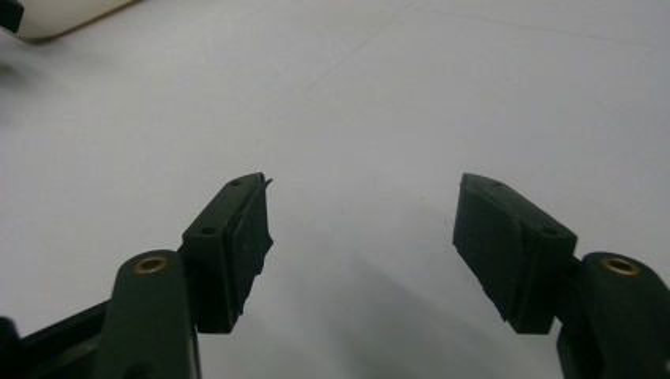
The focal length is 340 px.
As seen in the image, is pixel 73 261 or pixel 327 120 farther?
pixel 327 120

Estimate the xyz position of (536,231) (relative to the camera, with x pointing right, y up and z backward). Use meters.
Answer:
(0.041, -0.009, -0.070)

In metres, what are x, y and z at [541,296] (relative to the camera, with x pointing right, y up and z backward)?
(0.044, -0.023, -0.072)

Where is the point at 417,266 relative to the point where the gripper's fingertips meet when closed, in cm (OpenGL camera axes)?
(2.3, -2.2, -1.7)

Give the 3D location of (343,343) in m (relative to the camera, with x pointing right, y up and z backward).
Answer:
(0.003, -0.052, -0.115)

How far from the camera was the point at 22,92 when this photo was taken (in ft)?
0.823

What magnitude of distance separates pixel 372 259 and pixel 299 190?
0.049 metres

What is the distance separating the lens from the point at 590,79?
190mm

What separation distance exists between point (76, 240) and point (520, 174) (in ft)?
0.665

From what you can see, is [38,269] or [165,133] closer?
[38,269]

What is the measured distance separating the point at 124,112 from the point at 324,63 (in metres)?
0.134

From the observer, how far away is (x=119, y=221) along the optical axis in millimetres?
160

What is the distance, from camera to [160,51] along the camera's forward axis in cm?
27.2

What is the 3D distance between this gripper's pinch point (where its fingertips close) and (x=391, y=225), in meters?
0.035

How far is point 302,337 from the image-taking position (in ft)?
0.384

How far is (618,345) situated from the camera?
0.168ft

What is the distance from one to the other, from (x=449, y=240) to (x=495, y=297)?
2.09 inches

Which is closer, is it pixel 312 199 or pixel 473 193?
pixel 473 193

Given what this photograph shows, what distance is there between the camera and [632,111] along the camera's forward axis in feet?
0.561

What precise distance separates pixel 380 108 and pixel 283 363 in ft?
0.454

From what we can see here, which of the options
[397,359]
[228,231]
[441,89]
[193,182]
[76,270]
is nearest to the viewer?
[228,231]

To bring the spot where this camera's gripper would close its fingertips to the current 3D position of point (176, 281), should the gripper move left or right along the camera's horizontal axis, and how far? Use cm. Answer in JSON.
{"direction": "left", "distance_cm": 3.8}

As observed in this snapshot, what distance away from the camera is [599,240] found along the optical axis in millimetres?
128

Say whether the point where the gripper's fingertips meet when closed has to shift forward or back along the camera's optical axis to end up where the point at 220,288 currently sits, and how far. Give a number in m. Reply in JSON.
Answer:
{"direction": "back", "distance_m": 0.041}

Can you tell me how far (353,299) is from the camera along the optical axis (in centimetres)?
12.4

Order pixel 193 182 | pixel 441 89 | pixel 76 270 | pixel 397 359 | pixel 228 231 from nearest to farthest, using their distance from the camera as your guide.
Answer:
1. pixel 228 231
2. pixel 397 359
3. pixel 76 270
4. pixel 193 182
5. pixel 441 89

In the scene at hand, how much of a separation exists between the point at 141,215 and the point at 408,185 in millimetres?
125
